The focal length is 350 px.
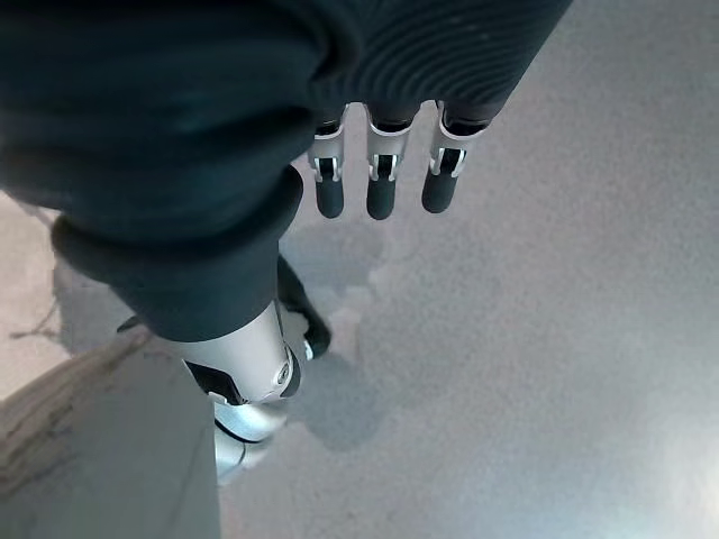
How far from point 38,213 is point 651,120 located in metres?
0.926

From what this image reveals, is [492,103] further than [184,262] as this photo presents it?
Yes

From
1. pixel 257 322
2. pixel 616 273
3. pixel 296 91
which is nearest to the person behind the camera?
pixel 296 91

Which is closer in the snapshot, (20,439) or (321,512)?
(20,439)

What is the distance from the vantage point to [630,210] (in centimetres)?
52.0

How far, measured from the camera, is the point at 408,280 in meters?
0.532

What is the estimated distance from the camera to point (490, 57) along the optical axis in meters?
0.071

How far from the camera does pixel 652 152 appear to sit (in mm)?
517

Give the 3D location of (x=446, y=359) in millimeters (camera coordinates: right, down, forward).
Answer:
(156, 111, 532)

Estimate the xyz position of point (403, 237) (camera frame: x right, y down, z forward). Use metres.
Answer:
(0.092, -0.073, 0.530)

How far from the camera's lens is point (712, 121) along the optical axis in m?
0.514

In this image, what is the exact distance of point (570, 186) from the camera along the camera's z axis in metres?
0.521

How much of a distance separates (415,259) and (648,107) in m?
0.406

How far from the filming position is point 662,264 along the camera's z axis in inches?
20.53

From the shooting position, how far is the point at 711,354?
52.4 cm

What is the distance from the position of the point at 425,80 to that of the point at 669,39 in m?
0.713

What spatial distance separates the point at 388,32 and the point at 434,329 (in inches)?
19.66

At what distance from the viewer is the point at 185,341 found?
105 mm

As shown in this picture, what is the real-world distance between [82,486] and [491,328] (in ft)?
1.676

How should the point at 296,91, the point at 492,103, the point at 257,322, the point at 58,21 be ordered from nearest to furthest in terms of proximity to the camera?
1. the point at 58,21
2. the point at 296,91
3. the point at 492,103
4. the point at 257,322

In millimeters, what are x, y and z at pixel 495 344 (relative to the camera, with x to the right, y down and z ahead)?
(229, 87, 529)

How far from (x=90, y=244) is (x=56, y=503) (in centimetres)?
10.7

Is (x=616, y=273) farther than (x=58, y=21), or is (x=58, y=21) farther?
(x=616, y=273)
